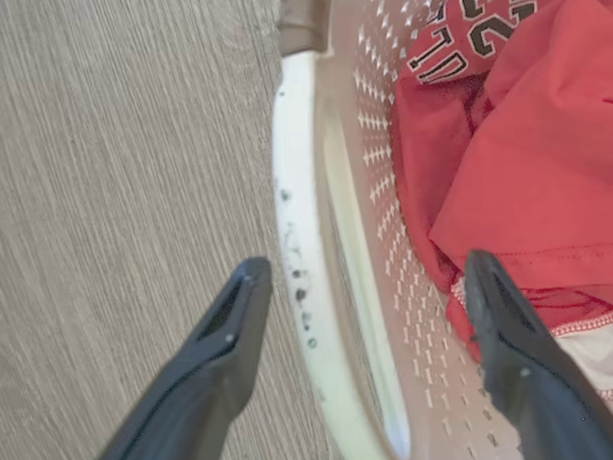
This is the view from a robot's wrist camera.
Can you tell me which is farther away, the spot at (x=323, y=87) or the spot at (x=84, y=38)? That would be the spot at (x=84, y=38).
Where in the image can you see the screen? I don't see a screen.
depth from camera for the side handle at (x=296, y=159) Estimated at 0.106 m.
Measure how far the spot at (x=20, y=122) and the spot at (x=84, y=18) are from each other. Roughly 0.069 m.
